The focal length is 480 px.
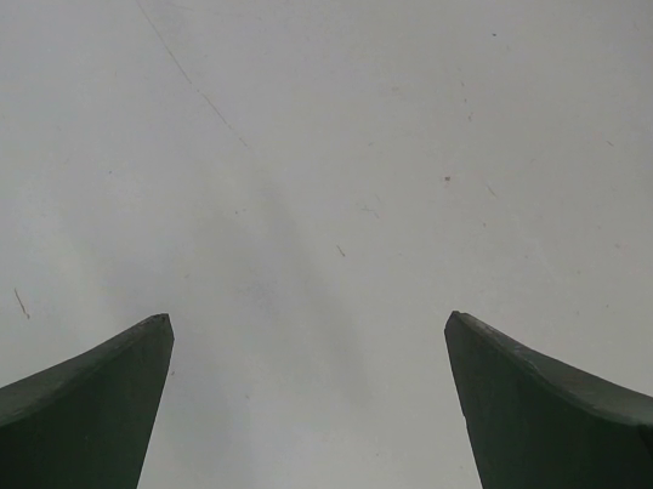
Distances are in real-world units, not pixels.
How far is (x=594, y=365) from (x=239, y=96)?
0.35 m

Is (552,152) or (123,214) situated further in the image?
(552,152)

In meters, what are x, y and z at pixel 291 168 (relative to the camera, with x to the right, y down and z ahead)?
(-0.028, -0.060, 0.379)

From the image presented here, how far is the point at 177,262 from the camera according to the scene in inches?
14.02

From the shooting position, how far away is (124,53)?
0.39 metres

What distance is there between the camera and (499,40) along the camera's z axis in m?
0.42

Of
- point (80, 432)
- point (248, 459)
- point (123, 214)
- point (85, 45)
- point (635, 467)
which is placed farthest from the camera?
point (85, 45)

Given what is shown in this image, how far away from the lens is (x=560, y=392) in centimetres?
8.4

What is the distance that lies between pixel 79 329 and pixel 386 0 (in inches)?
14.55

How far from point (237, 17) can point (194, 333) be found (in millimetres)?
267

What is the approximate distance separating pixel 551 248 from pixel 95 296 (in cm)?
35.3

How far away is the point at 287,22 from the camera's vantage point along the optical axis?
40.9cm

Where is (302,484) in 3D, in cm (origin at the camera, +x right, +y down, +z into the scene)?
(-1.7, 16.9, 32.7)

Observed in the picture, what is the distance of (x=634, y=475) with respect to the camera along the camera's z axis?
0.207 ft

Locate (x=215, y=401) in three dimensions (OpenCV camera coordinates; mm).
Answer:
(-80, 113, 335)

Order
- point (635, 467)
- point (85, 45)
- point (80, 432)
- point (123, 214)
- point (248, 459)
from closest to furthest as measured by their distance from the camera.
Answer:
point (635, 467)
point (80, 432)
point (248, 459)
point (123, 214)
point (85, 45)

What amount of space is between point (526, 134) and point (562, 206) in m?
0.07

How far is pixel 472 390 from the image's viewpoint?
0.13 meters

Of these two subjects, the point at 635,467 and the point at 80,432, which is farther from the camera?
the point at 80,432

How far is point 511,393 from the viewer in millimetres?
102

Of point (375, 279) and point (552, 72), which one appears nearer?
point (375, 279)

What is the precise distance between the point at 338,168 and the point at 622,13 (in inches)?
11.64

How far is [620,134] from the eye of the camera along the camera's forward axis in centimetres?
40.4
